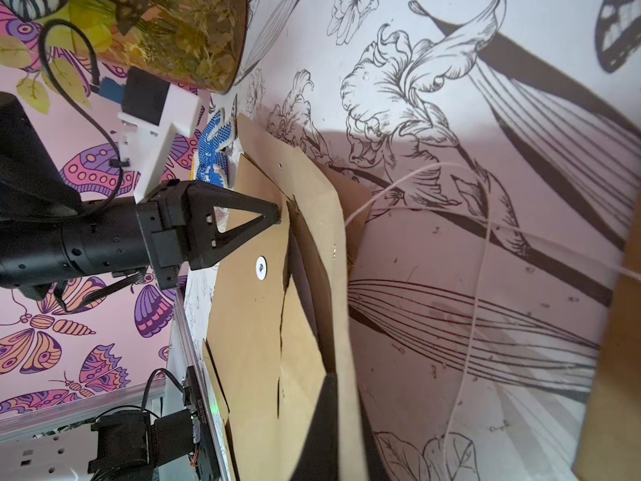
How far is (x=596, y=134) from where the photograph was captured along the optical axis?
8.9 cm

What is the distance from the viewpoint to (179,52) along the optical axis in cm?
34.8

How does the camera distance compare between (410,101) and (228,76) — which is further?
(228,76)

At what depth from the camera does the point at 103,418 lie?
424mm

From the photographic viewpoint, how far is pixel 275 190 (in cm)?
27.4

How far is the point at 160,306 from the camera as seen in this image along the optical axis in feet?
2.32

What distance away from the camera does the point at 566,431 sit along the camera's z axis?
0.312 feet

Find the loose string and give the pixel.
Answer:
(477,299)

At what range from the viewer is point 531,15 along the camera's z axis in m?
0.10

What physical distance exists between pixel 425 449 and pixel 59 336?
777mm

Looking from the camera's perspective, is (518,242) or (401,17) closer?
(518,242)

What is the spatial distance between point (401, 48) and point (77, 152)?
0.58 meters

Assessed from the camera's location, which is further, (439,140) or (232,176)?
(232,176)

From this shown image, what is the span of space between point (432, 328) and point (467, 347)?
19 mm

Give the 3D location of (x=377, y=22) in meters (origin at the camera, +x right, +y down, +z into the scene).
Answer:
(0.038, -0.133, 0.172)

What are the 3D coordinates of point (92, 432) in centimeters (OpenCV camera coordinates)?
(-31.7, 25.0, 40.6)

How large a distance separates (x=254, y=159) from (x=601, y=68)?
286 millimetres

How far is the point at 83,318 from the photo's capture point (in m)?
0.63
